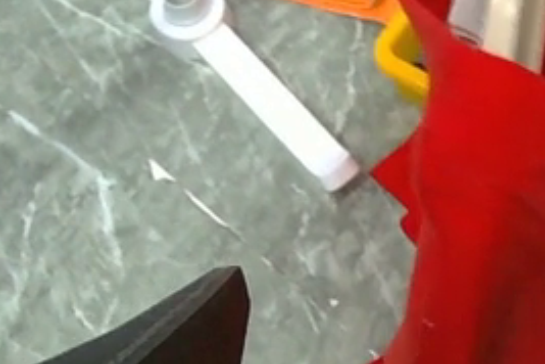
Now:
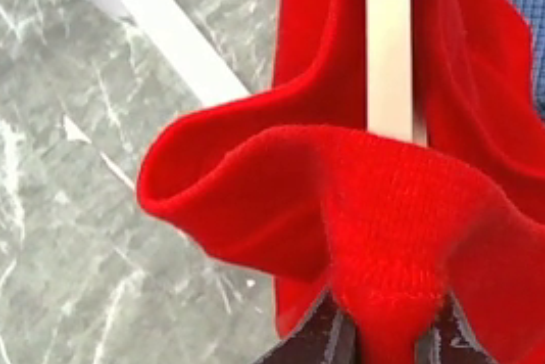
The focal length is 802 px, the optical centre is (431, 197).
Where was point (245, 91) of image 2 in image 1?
[312, 117]
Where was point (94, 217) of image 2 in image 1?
[185, 251]
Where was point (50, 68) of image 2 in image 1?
[132, 114]
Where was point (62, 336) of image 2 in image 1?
out of view
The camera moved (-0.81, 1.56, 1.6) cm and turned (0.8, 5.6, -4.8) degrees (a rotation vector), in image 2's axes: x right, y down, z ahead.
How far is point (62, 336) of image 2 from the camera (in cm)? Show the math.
Same point in image 1: out of view, so can't triangulate
Depth by eye ≈ 48.7 cm
